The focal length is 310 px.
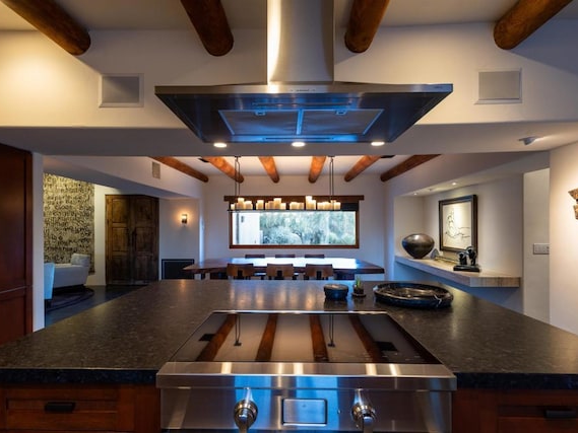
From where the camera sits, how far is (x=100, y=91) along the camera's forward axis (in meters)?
2.15

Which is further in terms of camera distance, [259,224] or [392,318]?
[259,224]

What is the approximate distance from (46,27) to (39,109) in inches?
21.3

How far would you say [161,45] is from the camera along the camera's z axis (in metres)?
2.13

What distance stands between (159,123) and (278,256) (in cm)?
447

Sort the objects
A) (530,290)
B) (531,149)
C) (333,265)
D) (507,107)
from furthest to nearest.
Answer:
(333,265), (530,290), (531,149), (507,107)

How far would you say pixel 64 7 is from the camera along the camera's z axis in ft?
6.25

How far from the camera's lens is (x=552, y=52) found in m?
1.95

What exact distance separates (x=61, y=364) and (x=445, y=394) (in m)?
1.25

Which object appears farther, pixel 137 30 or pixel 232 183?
pixel 232 183

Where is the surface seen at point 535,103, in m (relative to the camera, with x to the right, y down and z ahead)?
(1.63, -0.74, 1.96)

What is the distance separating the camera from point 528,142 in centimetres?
242

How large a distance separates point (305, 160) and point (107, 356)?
16.2 ft

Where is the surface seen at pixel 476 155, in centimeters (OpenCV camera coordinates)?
(229, -74, 366)

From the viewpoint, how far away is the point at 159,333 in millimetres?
1324

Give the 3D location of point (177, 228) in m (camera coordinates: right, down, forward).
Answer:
(-2.63, 0.29, 7.34)

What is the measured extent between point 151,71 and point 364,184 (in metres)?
5.93

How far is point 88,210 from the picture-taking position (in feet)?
25.0

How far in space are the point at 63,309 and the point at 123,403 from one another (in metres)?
5.53

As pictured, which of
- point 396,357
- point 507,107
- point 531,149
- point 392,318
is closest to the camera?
point 396,357

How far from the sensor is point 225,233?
24.8 feet

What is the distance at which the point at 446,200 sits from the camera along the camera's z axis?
212 inches

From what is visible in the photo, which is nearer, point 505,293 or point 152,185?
point 505,293
